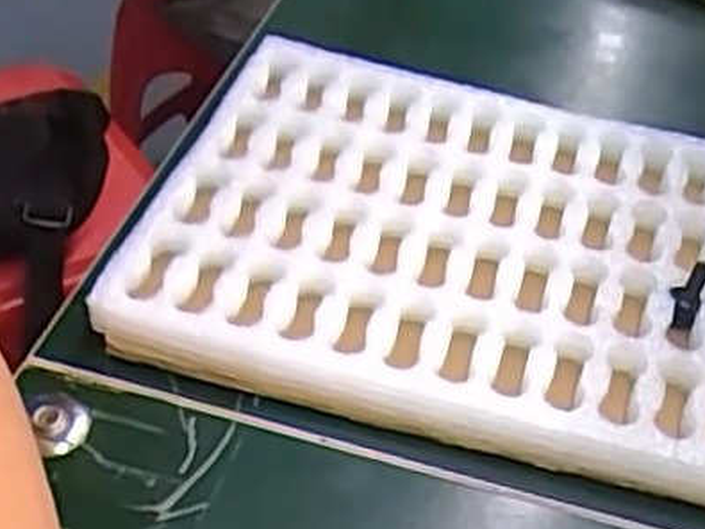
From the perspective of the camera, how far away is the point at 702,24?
60.4 centimetres

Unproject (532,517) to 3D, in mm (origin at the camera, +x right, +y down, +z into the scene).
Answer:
(63, 89, 357)

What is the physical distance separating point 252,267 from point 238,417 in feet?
0.205

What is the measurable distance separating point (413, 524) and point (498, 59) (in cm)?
31.6

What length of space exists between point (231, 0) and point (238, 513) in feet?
2.354

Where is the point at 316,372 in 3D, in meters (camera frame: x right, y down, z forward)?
(-0.013, 0.039, 0.376)

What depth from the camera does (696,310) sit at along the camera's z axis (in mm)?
404

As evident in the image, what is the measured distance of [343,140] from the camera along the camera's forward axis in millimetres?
463

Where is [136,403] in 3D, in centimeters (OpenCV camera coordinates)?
(-7.9, 5.1, 38.1)

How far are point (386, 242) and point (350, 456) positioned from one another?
0.106 metres

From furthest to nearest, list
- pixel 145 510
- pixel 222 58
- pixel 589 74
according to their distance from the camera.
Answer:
pixel 222 58 > pixel 589 74 > pixel 145 510

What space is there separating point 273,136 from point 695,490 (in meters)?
0.232

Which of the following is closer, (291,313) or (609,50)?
(291,313)

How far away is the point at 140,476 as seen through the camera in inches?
14.12

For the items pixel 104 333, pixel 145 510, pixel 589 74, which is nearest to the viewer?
pixel 145 510

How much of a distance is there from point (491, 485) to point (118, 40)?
0.994m

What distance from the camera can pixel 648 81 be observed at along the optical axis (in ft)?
1.799

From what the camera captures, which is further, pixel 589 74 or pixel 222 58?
pixel 222 58

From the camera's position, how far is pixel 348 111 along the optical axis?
1.579ft

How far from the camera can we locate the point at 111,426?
14.73 inches

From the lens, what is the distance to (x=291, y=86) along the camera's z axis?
0.481 m

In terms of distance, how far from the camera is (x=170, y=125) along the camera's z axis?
1.580m

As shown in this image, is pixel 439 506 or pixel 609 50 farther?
pixel 609 50
